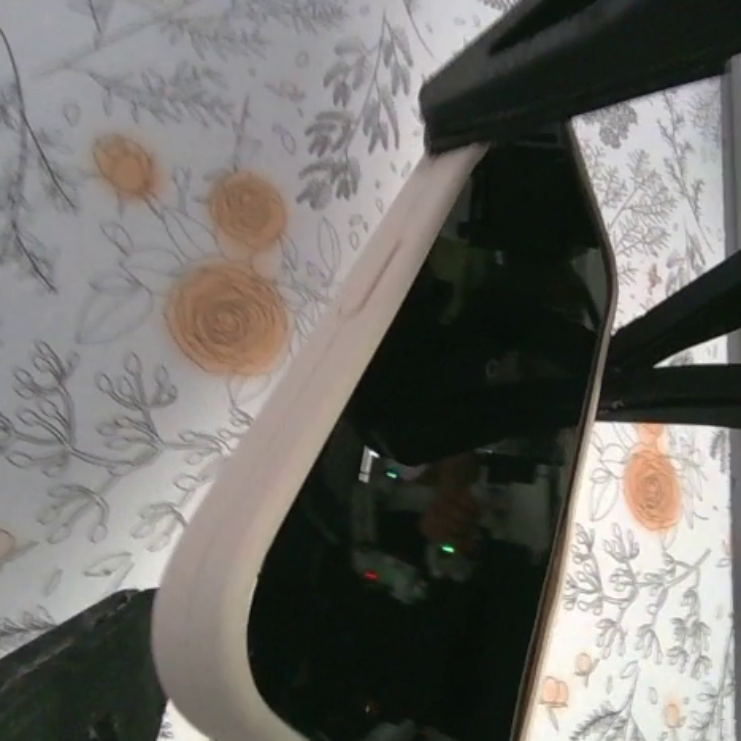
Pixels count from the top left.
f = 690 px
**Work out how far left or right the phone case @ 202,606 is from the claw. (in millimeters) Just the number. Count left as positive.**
26

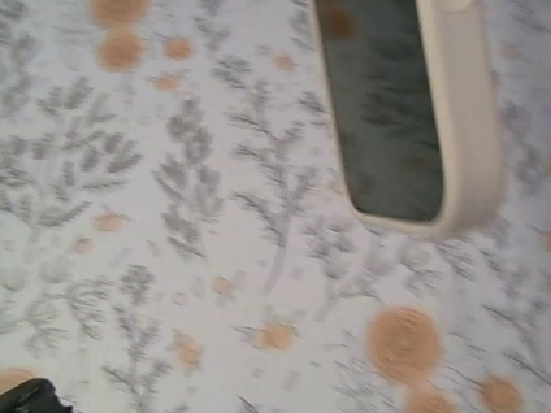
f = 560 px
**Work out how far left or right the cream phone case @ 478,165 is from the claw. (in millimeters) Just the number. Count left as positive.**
-25

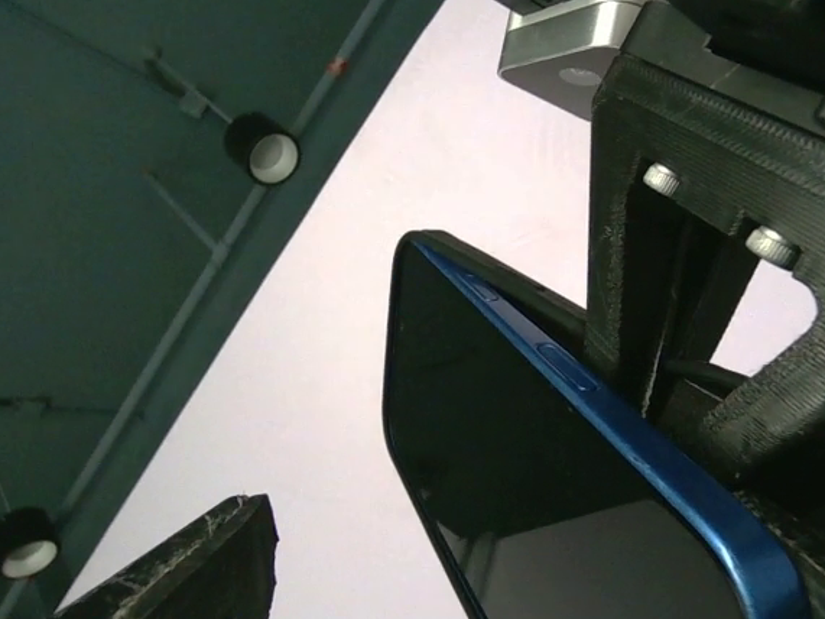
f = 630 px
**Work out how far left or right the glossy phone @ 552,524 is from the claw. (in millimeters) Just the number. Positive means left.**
-12

